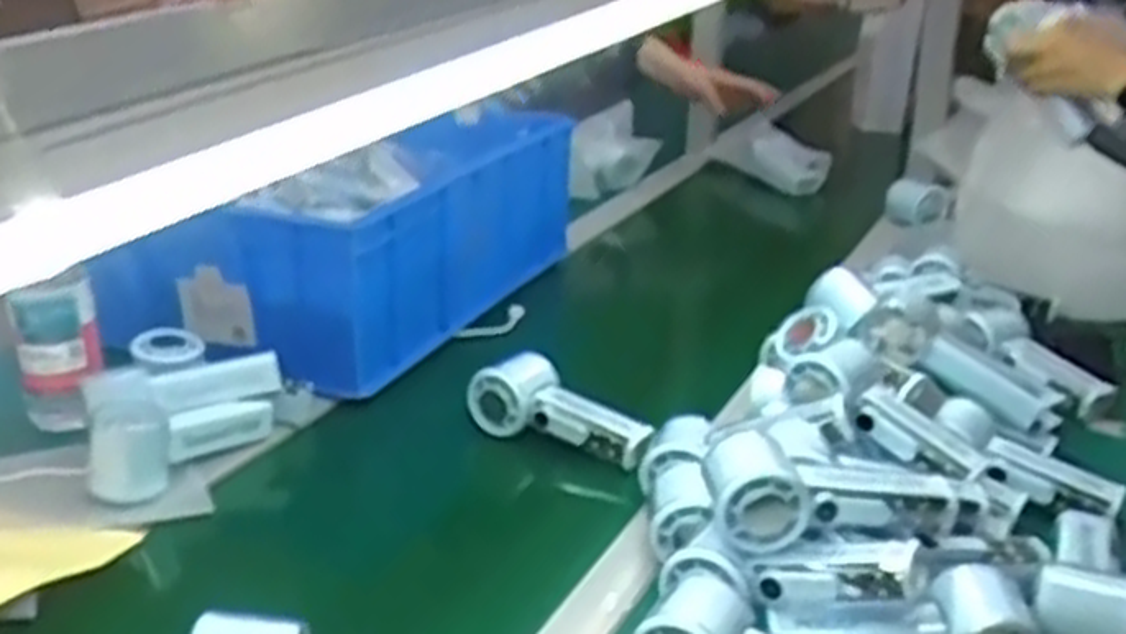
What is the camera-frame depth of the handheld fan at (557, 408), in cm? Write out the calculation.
Edge pixels: (468, 383), (653, 431)
True span across the line of sight ≈ 15.4 cm
Apparent span = √((653 − 468)² + (431 − 383)²) = 191 px
Focal length ≈ 1150 px
Distance from the camera = focal length × true span ÷ apparent span = 1150 × 15.4 ÷ 191 = 92.7 cm
